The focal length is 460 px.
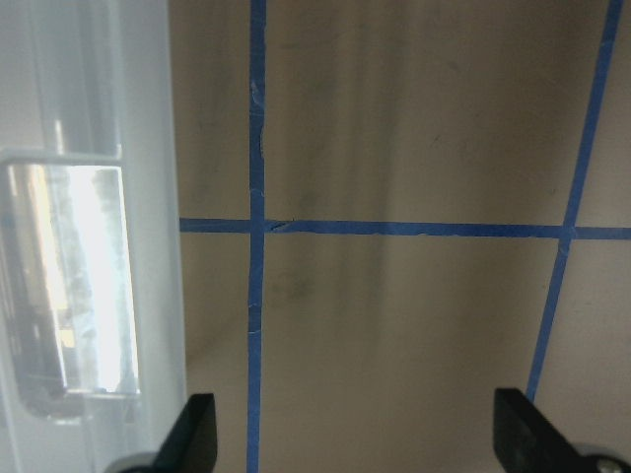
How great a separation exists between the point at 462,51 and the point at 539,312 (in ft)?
0.701

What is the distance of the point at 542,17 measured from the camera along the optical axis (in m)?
0.303

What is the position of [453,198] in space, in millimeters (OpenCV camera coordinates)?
(99, -28, 334)

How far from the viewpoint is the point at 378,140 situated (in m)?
0.315

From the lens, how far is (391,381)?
376 mm

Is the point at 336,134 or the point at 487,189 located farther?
the point at 487,189

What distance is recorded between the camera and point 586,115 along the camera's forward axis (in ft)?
1.070

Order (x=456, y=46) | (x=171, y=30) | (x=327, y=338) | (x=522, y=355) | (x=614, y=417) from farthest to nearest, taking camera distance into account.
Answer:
1. (x=614, y=417)
2. (x=522, y=355)
3. (x=327, y=338)
4. (x=456, y=46)
5. (x=171, y=30)

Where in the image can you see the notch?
[70, 287]

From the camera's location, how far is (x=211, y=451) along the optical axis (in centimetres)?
13.9

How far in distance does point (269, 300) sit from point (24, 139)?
18.6cm

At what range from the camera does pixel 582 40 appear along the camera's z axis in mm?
310

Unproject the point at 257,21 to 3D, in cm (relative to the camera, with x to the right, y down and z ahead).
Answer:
(-3.7, -13.4, 28.5)

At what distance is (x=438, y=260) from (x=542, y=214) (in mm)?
86

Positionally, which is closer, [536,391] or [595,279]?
[595,279]

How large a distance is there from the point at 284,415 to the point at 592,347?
265 millimetres

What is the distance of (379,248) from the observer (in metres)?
0.339

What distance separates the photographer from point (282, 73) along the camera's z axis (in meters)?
0.295
